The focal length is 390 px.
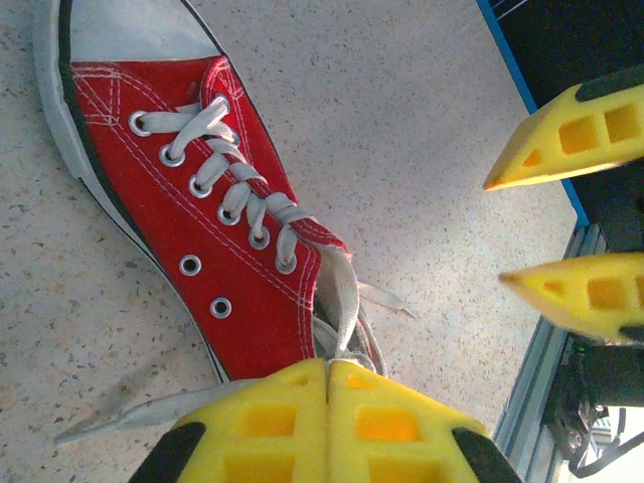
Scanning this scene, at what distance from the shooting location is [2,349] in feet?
0.451

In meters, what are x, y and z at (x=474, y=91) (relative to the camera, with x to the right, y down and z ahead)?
(0.180, -0.176, 0.458)

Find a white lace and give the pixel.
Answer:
(345, 302)

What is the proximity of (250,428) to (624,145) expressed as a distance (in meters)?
0.134

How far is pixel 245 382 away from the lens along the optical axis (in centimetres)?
15.3

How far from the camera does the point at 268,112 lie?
0.244 m

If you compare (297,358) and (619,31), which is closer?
(297,358)

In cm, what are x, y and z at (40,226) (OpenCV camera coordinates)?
(-11.1, -0.6, 15.4)

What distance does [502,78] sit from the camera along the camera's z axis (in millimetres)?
528

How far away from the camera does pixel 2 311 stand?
140 mm

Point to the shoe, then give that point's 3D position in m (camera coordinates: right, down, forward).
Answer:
[201, 231], at (-0.047, -0.004, 0.153)

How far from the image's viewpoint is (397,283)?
28.4 centimetres

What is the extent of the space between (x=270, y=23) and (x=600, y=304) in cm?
25.3

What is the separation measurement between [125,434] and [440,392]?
212 millimetres

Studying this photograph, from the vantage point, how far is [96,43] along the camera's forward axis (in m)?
0.140

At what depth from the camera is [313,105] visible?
0.273m

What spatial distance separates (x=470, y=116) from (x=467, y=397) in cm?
29.6

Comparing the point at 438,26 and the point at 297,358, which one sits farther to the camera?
the point at 438,26

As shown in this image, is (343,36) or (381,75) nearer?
(343,36)
